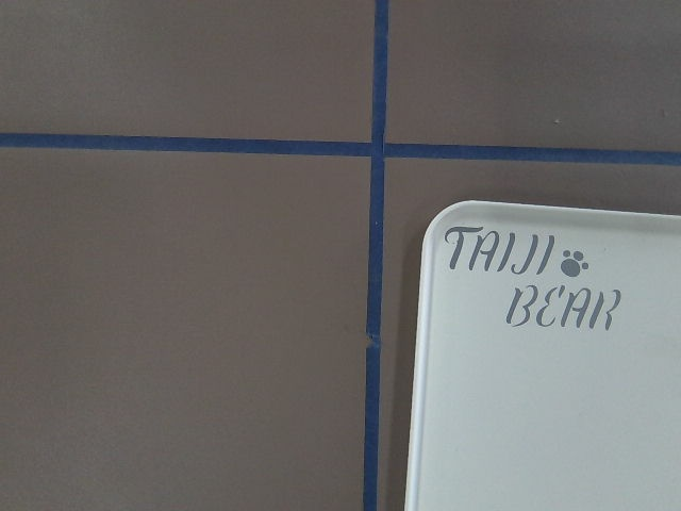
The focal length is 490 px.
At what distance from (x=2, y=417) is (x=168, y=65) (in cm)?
27.5

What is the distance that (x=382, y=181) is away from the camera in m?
0.351

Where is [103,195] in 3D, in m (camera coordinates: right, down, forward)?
(-0.167, -0.044, 0.348)

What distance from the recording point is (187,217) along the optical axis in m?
0.349

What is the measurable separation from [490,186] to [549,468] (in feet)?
0.673

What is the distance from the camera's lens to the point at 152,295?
34.9 centimetres

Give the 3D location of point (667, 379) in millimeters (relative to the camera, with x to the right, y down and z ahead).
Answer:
(235, 87, 354)

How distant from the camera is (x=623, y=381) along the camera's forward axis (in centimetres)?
35.3

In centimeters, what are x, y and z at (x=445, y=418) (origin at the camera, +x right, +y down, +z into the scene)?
(7.4, 11.3, 35.0)

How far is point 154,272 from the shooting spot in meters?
0.349

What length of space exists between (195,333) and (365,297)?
12.3 cm

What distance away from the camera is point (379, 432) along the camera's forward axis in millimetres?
352

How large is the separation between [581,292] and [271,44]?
0.281 meters

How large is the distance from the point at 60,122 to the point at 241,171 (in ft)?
0.431

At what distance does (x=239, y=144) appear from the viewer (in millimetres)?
349

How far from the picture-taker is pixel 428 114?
1.154 ft

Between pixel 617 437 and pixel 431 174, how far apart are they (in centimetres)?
23.0

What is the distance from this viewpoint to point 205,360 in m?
0.350
